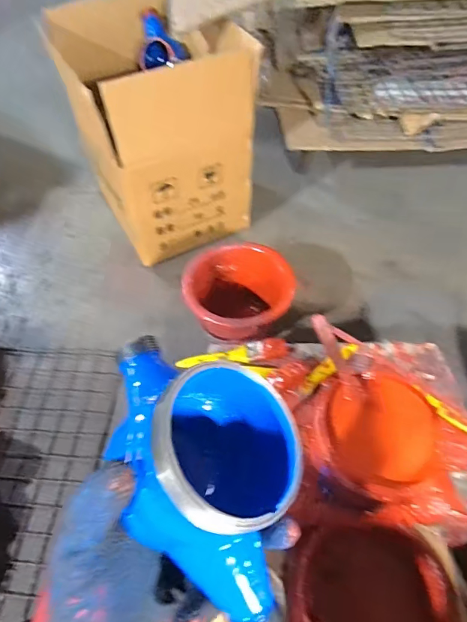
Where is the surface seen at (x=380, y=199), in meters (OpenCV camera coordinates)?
(0.400, -0.304, 1.148)

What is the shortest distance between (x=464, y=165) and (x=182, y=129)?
0.89 meters

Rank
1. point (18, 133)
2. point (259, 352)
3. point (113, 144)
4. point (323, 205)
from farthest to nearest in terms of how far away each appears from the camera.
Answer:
point (18, 133)
point (323, 205)
point (113, 144)
point (259, 352)

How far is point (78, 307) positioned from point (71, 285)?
6.5 centimetres

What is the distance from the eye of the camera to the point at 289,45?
1.06 metres

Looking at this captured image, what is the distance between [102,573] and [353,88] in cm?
110.7

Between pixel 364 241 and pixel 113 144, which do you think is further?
pixel 364 241

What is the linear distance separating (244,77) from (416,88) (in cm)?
47.1

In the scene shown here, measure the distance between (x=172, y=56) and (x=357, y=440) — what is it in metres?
0.93

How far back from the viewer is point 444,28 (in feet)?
2.73

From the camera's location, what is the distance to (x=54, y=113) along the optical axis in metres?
1.70

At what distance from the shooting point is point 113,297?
99.8 cm

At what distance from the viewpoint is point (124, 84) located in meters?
0.72

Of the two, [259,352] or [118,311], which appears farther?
[118,311]

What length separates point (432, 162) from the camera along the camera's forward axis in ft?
4.15

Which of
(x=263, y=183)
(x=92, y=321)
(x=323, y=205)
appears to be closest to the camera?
(x=92, y=321)

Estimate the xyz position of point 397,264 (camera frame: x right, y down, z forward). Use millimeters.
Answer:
(389, -110, 998)

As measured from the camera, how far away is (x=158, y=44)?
95.5cm

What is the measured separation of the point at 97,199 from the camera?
1.13 metres

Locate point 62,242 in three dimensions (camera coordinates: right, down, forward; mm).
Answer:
(-437, -174, 1068)

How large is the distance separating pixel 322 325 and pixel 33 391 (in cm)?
65.7

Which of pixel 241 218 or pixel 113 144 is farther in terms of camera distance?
pixel 241 218

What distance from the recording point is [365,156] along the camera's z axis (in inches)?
49.19
